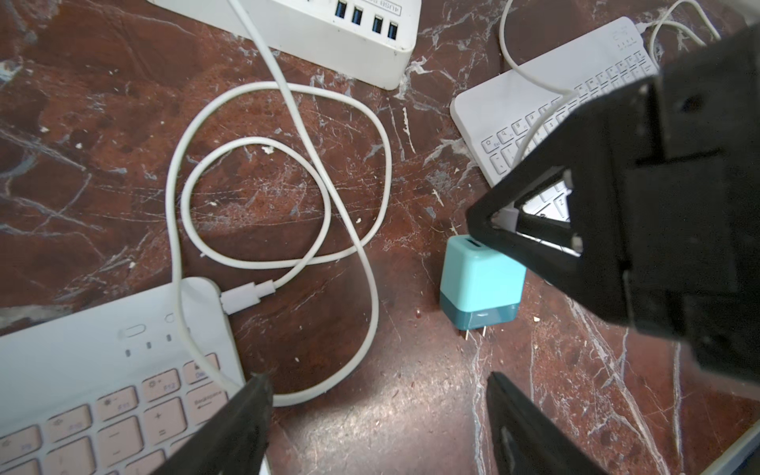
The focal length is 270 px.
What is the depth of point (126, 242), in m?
0.130
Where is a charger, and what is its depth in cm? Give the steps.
Location: (478, 284)
Edges: (473, 329), (488, 247)
Apparent span = √((488 − 473)² + (329 − 247)²) = 83 px
Actual span ≈ 4.5 cm
Depth = focal length × actual span ÷ apparent span = 270 × 4.5 ÷ 83 = 14.6 cm
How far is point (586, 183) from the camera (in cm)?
8.4
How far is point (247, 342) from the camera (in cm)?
13.7
